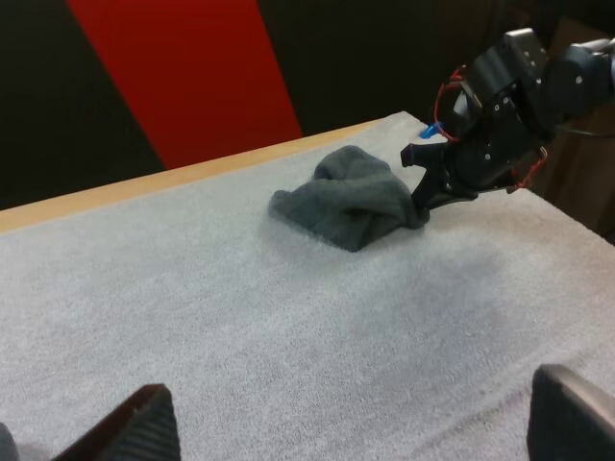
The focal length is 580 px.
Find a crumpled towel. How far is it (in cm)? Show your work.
Location: (351, 197)
Edges: (312, 235), (395, 176)
Size in the image = sqrt((395 - 312)^2 + (235 - 176)^2) = 102 px
Physical size: about 11.7 cm
Distance = focal length * physical size / size in the image = 580 * 11.7 / 102 = 66.5 cm
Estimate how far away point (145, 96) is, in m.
1.020
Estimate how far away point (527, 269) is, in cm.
63.4
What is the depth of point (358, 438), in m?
0.457
